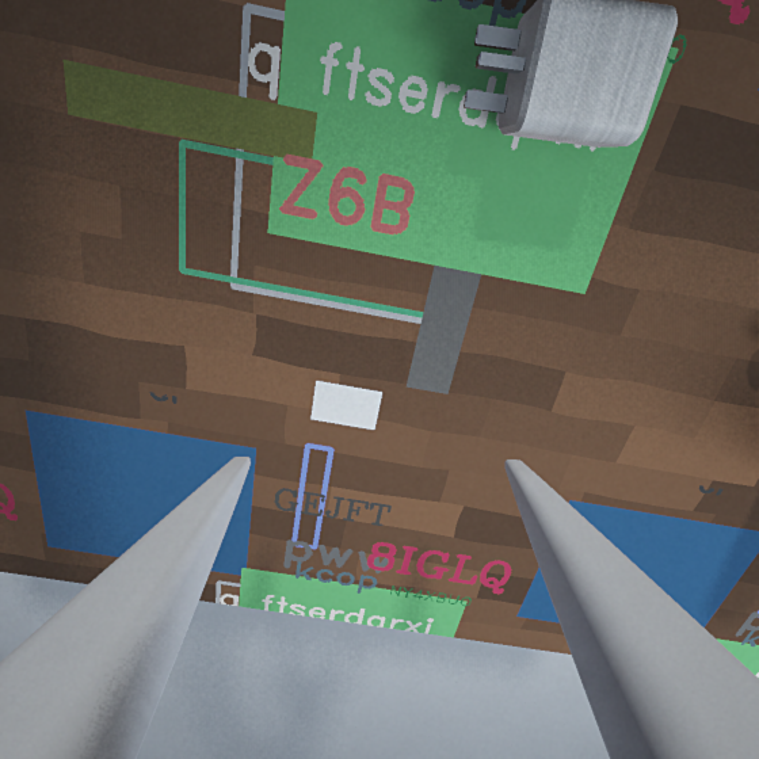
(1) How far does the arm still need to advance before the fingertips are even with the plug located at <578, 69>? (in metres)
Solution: 0.054 metres
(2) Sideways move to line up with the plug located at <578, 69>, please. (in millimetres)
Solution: right 70 millimetres
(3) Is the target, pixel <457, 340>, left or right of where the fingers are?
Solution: right
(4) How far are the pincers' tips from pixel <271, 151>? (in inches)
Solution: 6.0 inches
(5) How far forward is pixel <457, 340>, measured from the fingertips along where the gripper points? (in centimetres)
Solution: 10.0 centimetres
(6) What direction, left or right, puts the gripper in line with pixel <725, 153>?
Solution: right
